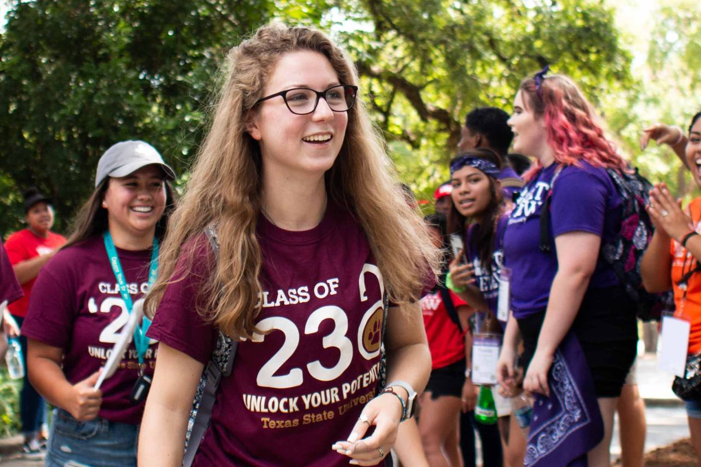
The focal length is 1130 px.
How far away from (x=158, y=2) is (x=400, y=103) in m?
12.4

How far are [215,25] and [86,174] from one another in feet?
6.85

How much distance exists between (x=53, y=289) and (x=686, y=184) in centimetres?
3980

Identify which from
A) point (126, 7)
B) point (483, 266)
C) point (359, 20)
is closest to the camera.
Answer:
point (483, 266)

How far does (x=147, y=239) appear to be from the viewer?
441 centimetres

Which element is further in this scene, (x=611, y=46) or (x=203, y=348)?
(x=611, y=46)

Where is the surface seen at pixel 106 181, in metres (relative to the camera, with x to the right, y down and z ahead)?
(-0.95, -0.20, 4.41)

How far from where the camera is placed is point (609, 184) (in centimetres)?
483

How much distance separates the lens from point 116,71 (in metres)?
11.4

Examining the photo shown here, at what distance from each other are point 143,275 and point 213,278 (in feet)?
5.58

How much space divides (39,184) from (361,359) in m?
10.2

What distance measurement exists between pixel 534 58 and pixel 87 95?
1062 cm

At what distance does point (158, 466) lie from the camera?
2.58 m

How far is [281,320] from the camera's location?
270cm

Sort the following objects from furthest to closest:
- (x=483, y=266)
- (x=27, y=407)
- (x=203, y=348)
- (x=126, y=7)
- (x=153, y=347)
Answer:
(x=126, y=7)
(x=27, y=407)
(x=483, y=266)
(x=153, y=347)
(x=203, y=348)

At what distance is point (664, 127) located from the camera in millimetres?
5081

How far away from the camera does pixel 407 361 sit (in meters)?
2.95

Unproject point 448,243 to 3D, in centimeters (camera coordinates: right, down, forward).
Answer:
(59, 6, 683)

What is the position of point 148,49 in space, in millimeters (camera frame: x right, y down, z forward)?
(-2144, -1963, 11988)

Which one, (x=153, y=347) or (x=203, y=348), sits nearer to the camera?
(x=203, y=348)

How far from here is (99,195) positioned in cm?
446

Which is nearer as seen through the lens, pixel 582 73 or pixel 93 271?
pixel 93 271

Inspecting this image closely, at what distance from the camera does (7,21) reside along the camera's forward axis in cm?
1243
